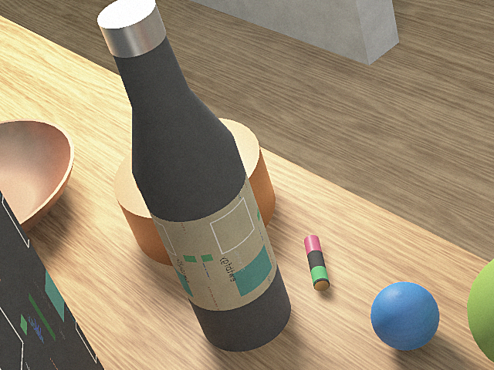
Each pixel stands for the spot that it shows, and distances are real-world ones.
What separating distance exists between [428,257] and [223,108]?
1605 millimetres

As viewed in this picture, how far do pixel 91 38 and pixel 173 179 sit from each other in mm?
2206

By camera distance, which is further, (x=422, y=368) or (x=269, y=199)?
(x=269, y=199)

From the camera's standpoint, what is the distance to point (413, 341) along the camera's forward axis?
0.51m

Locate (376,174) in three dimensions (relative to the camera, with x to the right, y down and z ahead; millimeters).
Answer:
(265, -21, 1839)

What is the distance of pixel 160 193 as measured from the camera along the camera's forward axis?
0.48 metres

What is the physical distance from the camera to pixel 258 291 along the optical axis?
538 mm

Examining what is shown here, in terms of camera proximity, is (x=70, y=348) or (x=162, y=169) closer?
(x=162, y=169)

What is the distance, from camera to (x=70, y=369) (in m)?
0.51

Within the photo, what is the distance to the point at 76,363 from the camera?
1.724ft

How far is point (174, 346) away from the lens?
58.2cm

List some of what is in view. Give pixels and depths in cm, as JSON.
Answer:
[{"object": "battery", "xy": [316, 263], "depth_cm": 59.0}, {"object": "bottle", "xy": [195, 187], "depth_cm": 47.8}]

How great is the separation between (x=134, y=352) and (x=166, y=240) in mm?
110

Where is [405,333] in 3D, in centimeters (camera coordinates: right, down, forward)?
(9.0, 8.4, 50.8)

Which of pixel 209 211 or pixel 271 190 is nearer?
pixel 209 211

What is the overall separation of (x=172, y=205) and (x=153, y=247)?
155 millimetres

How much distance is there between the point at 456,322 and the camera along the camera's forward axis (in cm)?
53.8

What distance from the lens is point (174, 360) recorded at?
1.880ft
